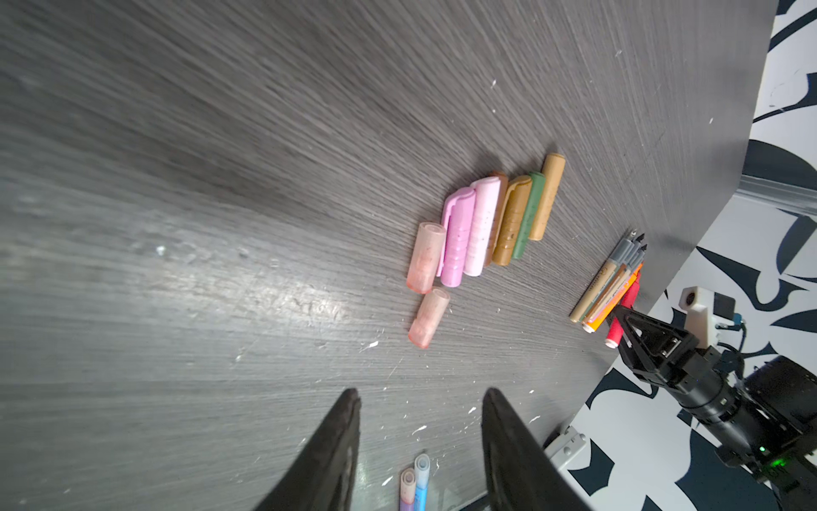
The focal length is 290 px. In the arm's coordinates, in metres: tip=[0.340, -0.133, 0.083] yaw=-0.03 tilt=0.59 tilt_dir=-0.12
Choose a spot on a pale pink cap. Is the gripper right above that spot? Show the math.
Pale pink cap: at (435, 300)
Going straight down, the gripper lands at: (337, 288)
Gap right in the picture ~ 0.058 m
Gap up in the picture ~ -0.029 m
Picture right, in the arm's axes = (cos(yaw), sin(yaw)) = (cos(-0.03), sin(-0.03)) = (1.000, -0.030)
Picture up, in the arm's axes = (-sin(yaw), cos(yaw)) = (0.030, 1.000)
Move = gap right * picture right + gap up * picture up = 0.058 * (1.000, -0.030) + (-0.029) * (0.030, 1.000) = (0.057, -0.031) m
Target = tip + move = (0.340, -0.133) + (0.057, -0.031) = (0.397, -0.164) m
Distance to move = sqrt(0.057**2 + (-0.031)**2) = 0.065 m
Lined up (within 0.02 m)? 0.065 >= 0.02, so no
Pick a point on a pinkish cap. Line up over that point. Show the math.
Pinkish cap: at (458, 211)
Going straight down, the gripper lands at: (337, 288)
Gap right in the picture ~ 0.068 m
Gap up in the picture ~ 0.027 m
Picture right, in the arm's axes = (cos(yaw), sin(yaw)) = (cos(-0.03), sin(-0.03)) = (1.000, -0.030)
Picture up, in the arm's axes = (-sin(yaw), cos(yaw)) = (0.030, 1.000)
Move = gap right * picture right + gap up * picture up = 0.068 * (1.000, -0.030) + 0.027 * (0.030, 1.000) = (0.069, 0.025) m
Target = tip + move = (0.340, -0.133) + (0.069, 0.025) = (0.409, -0.108) m
Distance to move = sqrt(0.069**2 + 0.025**2) = 0.073 m
Lined up before the move (within 0.02 m)? 0.073 >= 0.02, so no
